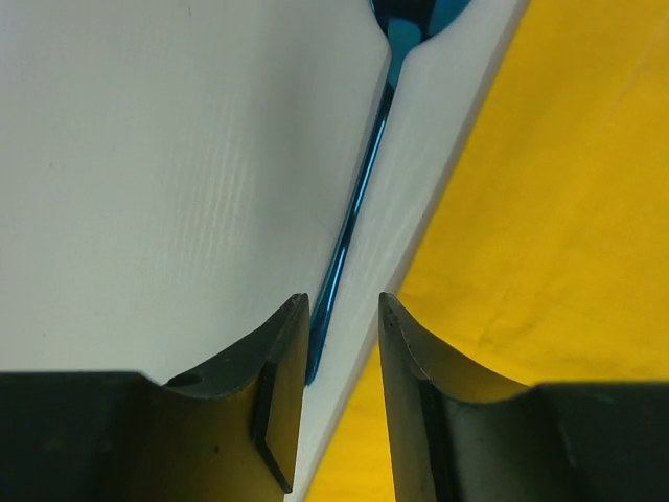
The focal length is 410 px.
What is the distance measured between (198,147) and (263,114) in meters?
0.03

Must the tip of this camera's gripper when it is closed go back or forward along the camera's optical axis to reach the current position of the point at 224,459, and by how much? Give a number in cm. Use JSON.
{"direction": "back", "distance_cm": 9.3}

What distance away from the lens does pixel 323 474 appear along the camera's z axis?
0.726 ft

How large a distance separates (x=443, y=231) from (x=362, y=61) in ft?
0.24

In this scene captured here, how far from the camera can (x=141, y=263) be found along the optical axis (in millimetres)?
183

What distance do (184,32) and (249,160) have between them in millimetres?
51

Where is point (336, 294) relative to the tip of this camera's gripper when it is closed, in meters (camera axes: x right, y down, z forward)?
(-0.003, 0.000, 0.034)

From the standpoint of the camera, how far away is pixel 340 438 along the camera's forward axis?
21.2 cm

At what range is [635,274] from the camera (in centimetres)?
17.3

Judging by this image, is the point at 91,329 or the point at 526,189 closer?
the point at 526,189

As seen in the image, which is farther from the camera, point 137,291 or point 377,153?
point 137,291

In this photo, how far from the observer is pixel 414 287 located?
18.0 centimetres

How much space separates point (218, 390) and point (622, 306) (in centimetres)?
18.3

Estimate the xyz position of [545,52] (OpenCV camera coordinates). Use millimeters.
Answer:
(74, -72, 146)

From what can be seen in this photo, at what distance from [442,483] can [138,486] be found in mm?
44

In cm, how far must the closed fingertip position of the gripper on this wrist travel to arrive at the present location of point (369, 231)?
3.8

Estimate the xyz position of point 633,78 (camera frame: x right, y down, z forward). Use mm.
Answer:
(107, -63, 147)

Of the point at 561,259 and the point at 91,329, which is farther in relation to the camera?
the point at 91,329

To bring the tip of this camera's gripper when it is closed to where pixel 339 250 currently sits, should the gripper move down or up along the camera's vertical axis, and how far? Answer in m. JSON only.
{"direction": "up", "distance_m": 0.020}

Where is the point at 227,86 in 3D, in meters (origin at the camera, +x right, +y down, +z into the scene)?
(-0.043, -0.063, 0.156)

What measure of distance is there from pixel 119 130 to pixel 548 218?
0.18 meters

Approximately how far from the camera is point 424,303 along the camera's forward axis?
18.2 centimetres

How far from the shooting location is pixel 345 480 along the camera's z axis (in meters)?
0.22

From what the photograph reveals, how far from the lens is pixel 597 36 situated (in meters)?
0.14

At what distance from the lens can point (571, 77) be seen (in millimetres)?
148
